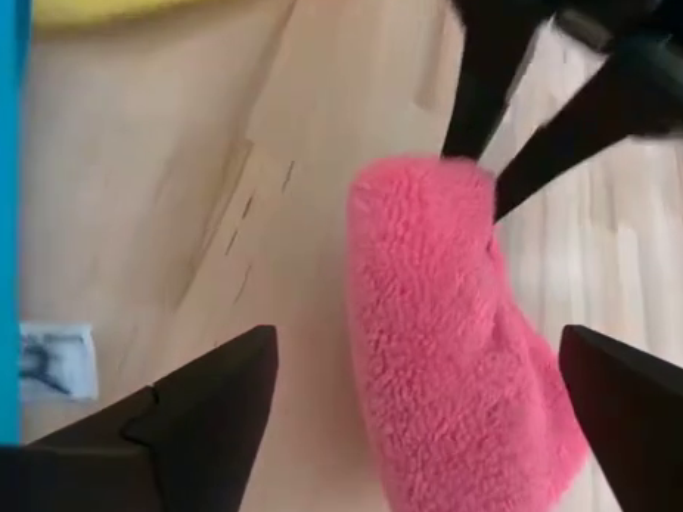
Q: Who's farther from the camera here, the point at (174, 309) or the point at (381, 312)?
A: the point at (174, 309)
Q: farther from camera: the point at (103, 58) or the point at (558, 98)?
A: the point at (558, 98)
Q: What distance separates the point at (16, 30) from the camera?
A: 140 mm
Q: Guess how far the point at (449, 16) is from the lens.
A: 276 mm
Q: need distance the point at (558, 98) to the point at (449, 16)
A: 96 mm
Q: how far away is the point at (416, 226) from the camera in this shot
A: 117 mm
